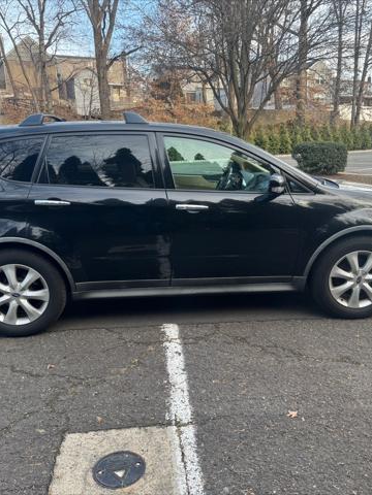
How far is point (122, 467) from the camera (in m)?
2.291
